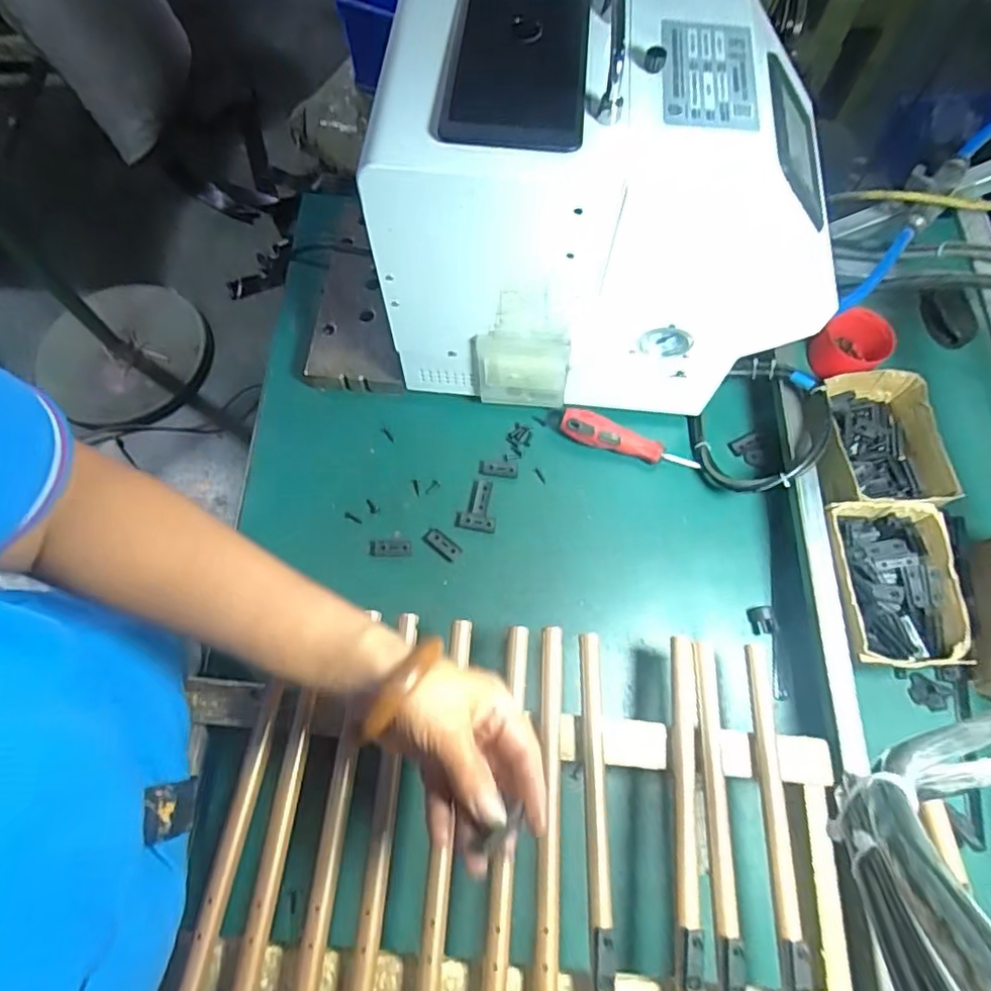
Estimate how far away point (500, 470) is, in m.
0.591
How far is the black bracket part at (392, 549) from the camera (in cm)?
56.1
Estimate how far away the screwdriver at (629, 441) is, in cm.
59.4
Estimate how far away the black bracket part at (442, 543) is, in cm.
56.7
